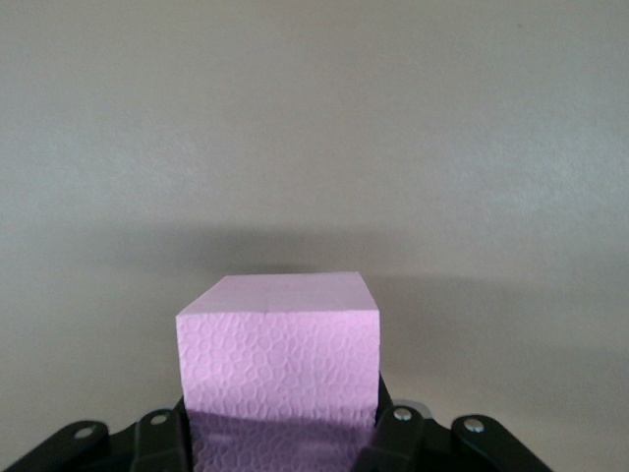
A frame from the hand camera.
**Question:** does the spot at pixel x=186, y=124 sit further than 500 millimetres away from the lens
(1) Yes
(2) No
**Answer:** (2)

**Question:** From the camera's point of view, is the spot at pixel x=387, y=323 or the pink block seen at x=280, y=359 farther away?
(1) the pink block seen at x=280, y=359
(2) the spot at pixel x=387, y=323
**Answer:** (2)

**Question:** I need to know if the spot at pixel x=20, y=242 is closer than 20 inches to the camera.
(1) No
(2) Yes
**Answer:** (2)

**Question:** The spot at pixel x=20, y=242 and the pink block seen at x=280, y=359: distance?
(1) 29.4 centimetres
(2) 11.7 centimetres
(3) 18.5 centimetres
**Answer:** (1)

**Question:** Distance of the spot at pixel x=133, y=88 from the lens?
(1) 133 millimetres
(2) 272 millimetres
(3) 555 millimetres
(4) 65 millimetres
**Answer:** (2)

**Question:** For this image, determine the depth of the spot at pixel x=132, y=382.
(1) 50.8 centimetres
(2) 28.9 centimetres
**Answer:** (2)

